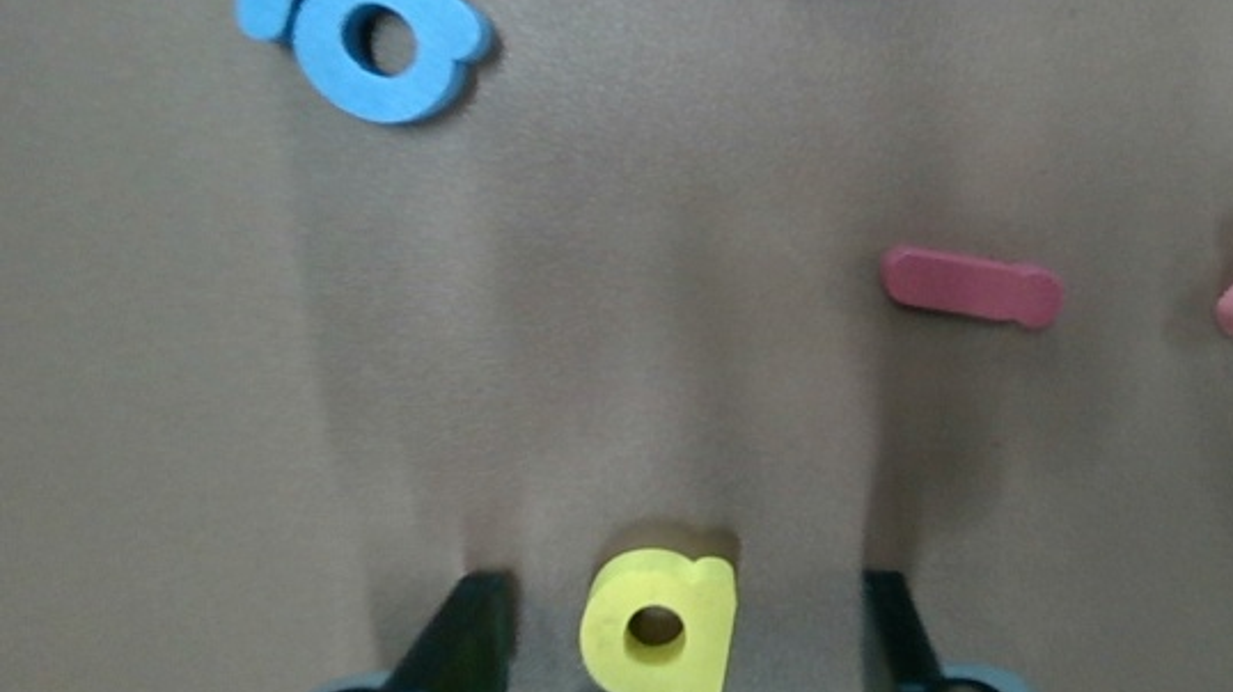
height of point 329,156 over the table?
Point 329,156 is 0 mm above the table.

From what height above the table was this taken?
The camera is 147 mm above the table.

